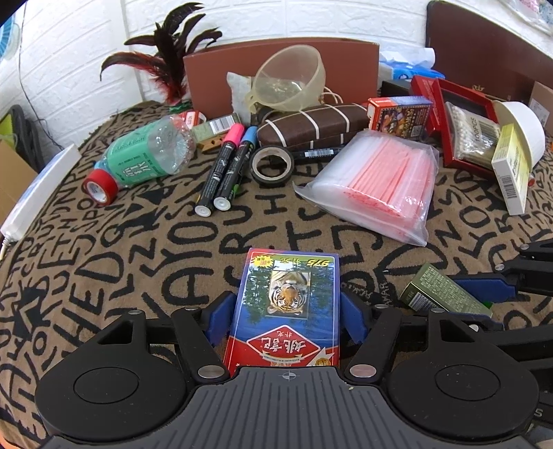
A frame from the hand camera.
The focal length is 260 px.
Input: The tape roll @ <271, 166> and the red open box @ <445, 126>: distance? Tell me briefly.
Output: Straight-line distance, the tape roll @ <271, 166> to the red open box @ <445, 126>: 0.209m.
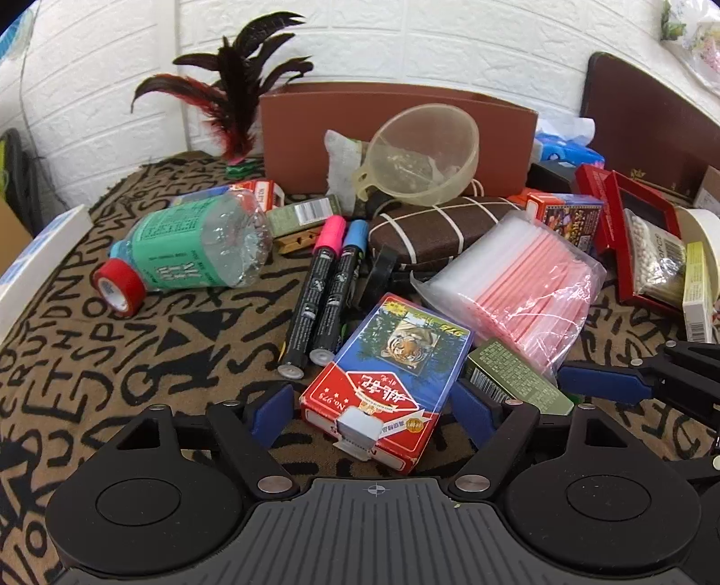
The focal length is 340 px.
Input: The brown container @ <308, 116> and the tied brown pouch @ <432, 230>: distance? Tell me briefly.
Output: Straight-line distance, the brown container @ <308, 116> to the tied brown pouch @ <432, 230>: 0.161m.
